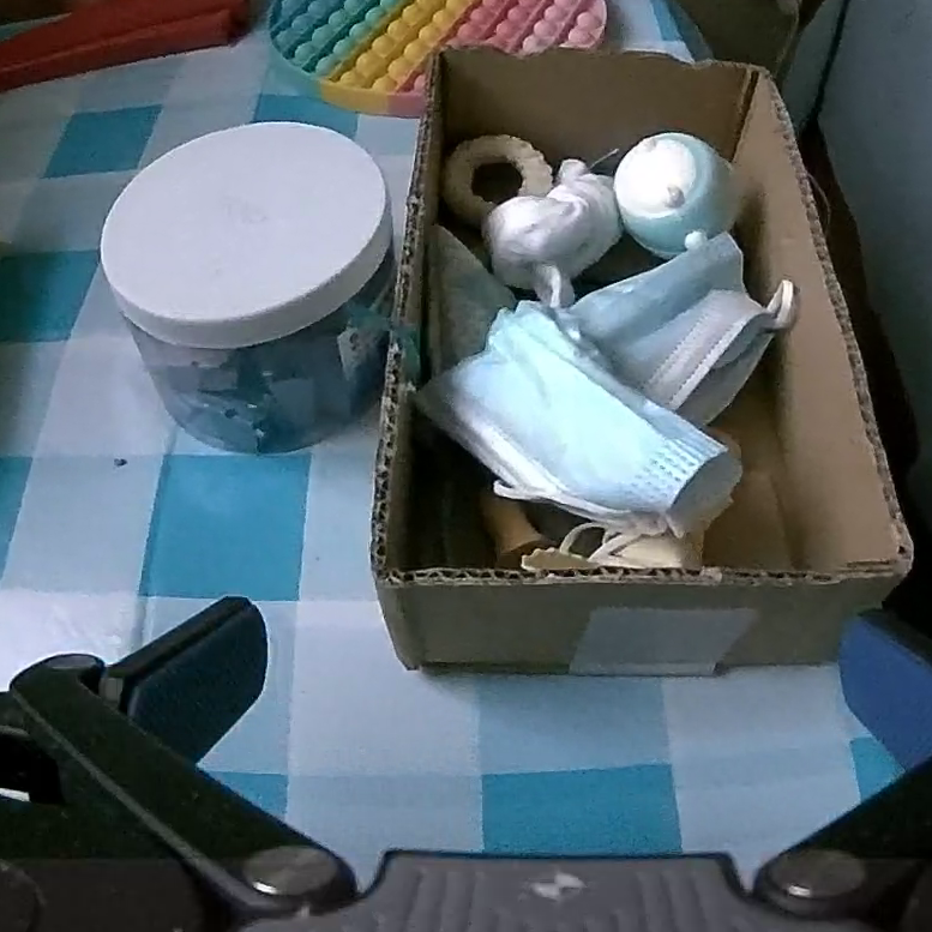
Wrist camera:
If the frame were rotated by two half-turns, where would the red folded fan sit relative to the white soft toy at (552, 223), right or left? left
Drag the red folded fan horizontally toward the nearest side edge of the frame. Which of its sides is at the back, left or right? right
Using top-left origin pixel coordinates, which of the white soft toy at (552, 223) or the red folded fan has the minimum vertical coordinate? the red folded fan
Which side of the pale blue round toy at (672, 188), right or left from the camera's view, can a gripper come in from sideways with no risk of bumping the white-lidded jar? right
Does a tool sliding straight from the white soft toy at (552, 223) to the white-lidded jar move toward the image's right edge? no
